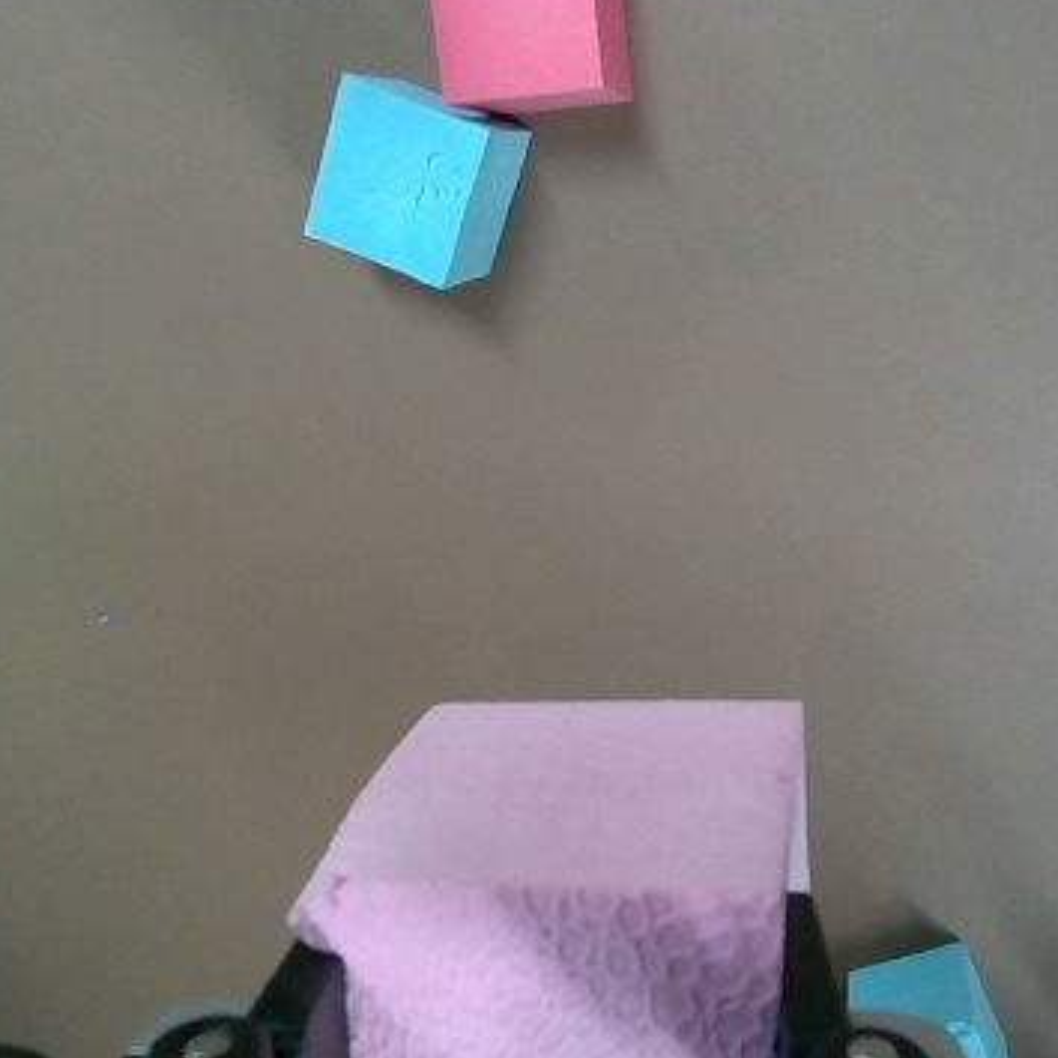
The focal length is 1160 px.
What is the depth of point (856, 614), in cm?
51.2
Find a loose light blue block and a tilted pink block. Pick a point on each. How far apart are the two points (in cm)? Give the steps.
Loose light blue block: at (416, 174), depth ≈ 42.6 cm
Tilted pink block: at (572, 805), depth ≈ 15.0 cm
Difference across the image ≈ 18.6 cm
Depth difference = 42.6 - 15.0 = 27.6 cm
Distance = √(difference across the image² + depth difference²) = √(18.6² + 27.6²) = 33.3 cm
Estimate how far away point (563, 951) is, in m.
0.132
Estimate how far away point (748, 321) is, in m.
0.480
